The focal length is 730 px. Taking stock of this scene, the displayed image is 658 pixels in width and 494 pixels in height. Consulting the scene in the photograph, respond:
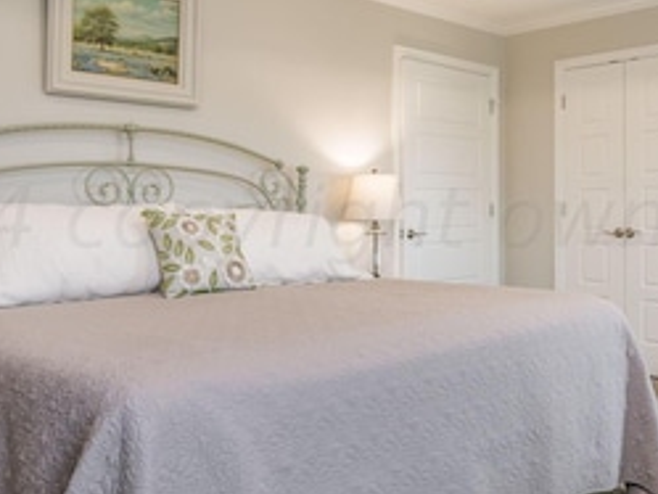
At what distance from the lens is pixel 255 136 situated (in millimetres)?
4130

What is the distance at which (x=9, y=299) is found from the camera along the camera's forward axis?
8.77 ft

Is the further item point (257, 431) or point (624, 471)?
point (624, 471)

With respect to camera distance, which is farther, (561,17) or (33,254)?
(561,17)

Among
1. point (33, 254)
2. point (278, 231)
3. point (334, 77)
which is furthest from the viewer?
point (334, 77)

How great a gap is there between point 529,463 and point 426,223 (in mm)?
2925

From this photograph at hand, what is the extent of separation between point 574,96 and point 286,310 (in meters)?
3.40

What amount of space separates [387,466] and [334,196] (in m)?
2.77

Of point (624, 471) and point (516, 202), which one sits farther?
point (516, 202)

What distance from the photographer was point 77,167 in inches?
139

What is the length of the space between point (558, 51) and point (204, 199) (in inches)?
113

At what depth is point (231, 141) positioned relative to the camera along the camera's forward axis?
403cm

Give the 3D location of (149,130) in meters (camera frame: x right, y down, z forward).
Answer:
(-0.86, -0.58, 3.73)

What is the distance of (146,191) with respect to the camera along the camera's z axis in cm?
373

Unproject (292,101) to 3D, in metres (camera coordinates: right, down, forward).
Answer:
(-0.19, -0.85, 4.28)

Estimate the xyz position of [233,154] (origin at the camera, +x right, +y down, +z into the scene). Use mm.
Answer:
(-490, -508, 4046)

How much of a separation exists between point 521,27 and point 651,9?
1037 millimetres

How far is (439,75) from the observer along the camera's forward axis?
16.5 ft

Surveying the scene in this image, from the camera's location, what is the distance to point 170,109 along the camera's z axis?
3819 mm

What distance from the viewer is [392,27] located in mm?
4760

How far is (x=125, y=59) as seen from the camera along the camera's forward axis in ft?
11.9

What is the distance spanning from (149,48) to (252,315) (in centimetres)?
186

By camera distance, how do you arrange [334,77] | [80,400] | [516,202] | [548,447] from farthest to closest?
[516,202] > [334,77] > [548,447] > [80,400]
